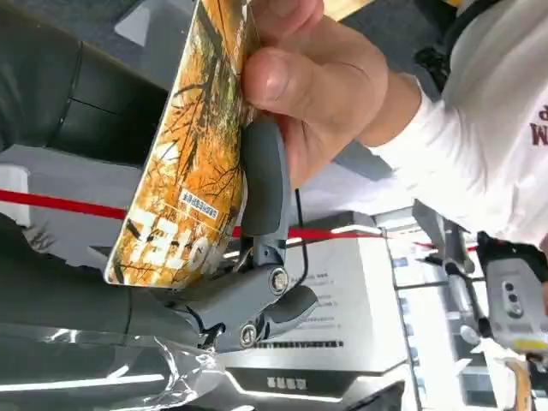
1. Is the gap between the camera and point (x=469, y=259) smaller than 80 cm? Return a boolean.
False
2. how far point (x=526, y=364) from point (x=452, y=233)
61 cm.
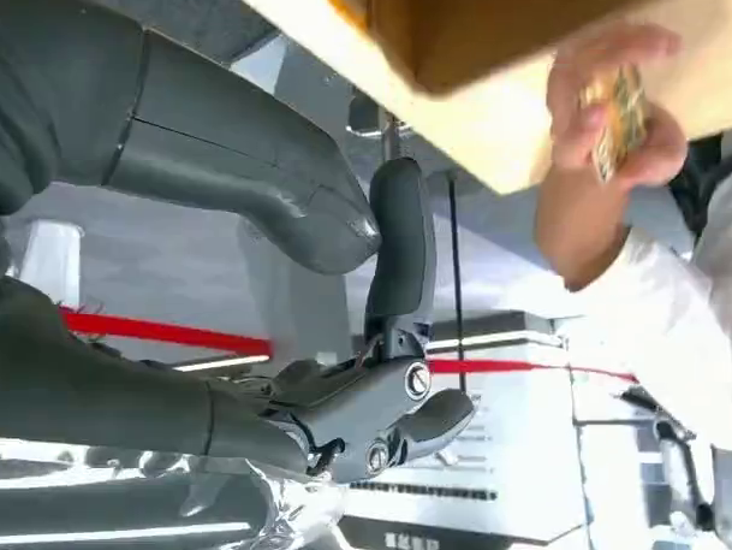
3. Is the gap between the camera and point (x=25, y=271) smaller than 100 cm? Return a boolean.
False
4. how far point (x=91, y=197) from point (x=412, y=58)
252 cm.
